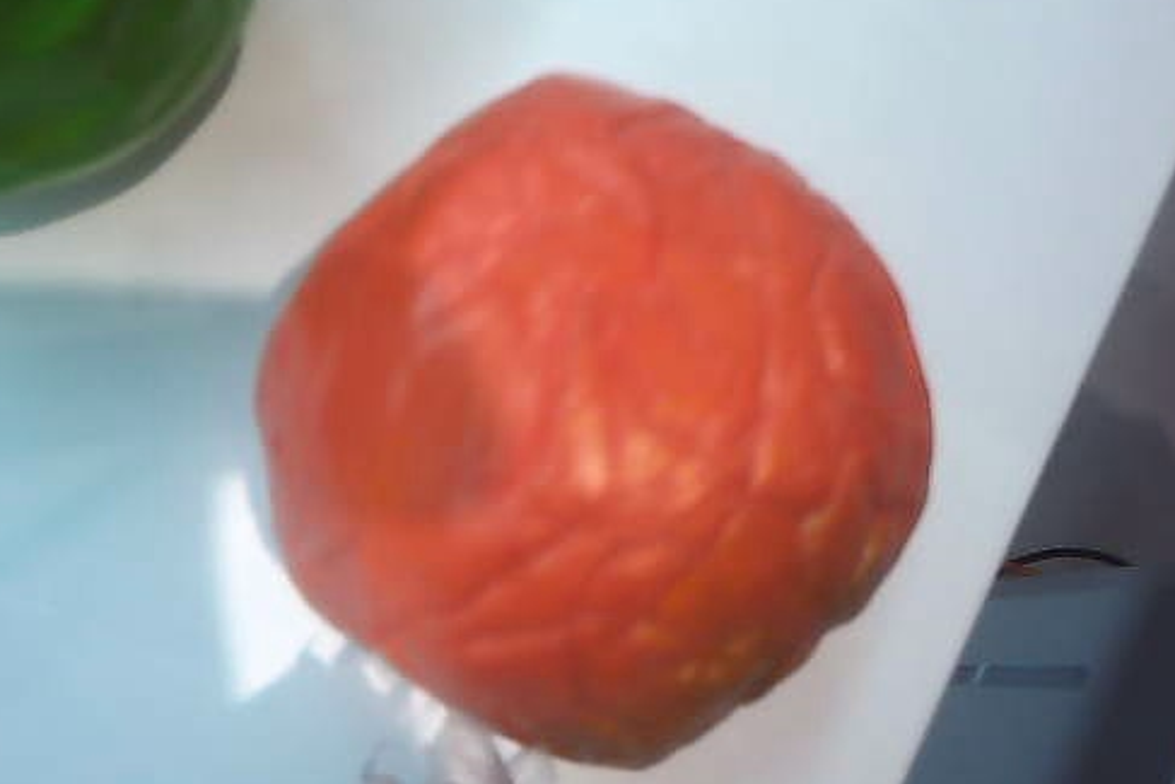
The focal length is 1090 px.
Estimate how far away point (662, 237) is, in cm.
9.6
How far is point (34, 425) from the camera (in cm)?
14.5
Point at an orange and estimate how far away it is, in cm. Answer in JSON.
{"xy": [594, 408], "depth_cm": 9.2}
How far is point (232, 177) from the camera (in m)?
0.155
